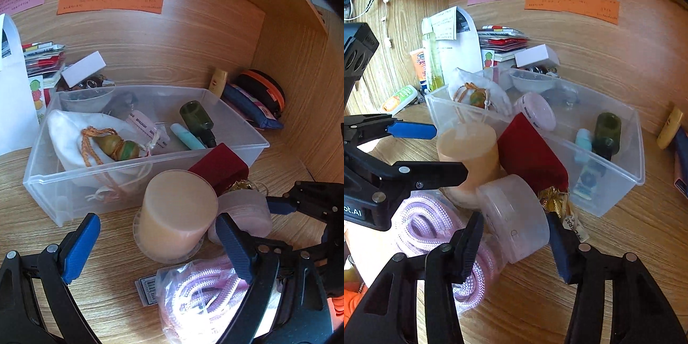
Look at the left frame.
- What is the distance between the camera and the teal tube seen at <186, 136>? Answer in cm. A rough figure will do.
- Roughly 25 cm.
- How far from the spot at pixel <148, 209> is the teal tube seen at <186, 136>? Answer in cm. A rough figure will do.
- I'd say 17 cm.
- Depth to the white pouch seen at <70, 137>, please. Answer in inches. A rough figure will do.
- About 4 in from the camera.
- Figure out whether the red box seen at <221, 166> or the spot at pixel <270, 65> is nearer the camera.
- The red box seen at <221, 166> is closest.
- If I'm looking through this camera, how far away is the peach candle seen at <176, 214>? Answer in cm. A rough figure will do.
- It's 10 cm away.
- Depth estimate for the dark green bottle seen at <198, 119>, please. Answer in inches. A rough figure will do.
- Its depth is about 10 in.
